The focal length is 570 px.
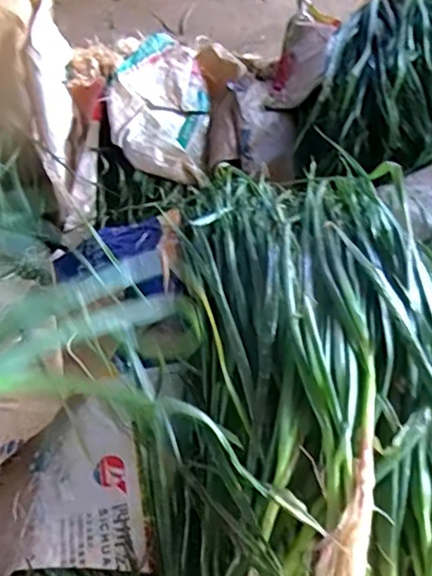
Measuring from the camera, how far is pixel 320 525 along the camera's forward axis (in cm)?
47.8

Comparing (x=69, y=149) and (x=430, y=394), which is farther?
(x=69, y=149)

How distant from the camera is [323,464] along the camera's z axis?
498 millimetres

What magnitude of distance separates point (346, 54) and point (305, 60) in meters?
0.172

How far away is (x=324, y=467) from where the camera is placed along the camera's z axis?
0.496 metres

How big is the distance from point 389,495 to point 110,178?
79.9cm

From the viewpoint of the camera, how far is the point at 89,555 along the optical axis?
0.550m

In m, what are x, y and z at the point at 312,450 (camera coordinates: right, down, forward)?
(0.083, 0.139, 0.509)

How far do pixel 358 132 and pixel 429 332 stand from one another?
511 mm

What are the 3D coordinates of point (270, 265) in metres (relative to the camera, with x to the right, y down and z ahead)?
(0.061, -0.026, 0.651)

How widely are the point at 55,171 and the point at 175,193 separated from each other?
23.7cm

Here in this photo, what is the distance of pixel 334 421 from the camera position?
513 millimetres

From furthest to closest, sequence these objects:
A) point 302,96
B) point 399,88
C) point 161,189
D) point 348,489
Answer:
point 302,96, point 161,189, point 399,88, point 348,489

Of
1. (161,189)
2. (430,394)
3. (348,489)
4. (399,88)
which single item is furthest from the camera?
(161,189)

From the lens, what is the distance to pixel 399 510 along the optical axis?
502 mm

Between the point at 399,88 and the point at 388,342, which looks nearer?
the point at 388,342

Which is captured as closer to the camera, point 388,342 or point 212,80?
point 388,342

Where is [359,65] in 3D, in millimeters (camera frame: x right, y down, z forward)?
(252, -391, 987)

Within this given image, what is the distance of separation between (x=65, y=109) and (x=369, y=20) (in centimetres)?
63.3

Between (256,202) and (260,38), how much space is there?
1.962m

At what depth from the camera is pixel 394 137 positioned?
0.980m

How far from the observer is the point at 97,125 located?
1.160 meters

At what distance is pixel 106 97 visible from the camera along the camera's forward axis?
45.15 inches
